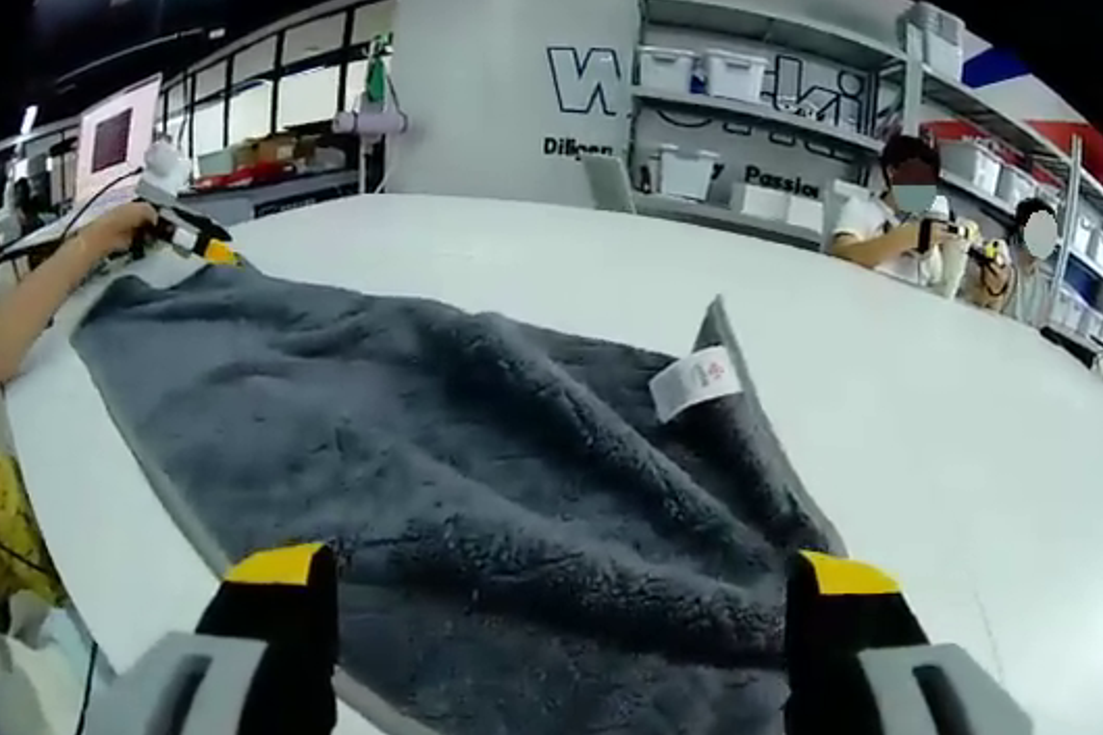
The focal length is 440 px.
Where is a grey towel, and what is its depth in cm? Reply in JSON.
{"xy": [565, 581], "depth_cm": 13.3}
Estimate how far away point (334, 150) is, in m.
2.28
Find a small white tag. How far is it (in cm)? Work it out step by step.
Location: (698, 377)
Edge pixels: (654, 397), (731, 366)
Size in pixels = √((731 − 654)² + (397 − 366)²) = 83 px
True size ≈ 4.4 cm
Depth = focal length × true size / size in pixels = 440 × 4.4 / 83 = 23.3 cm
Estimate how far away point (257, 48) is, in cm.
297.8
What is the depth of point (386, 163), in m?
2.66
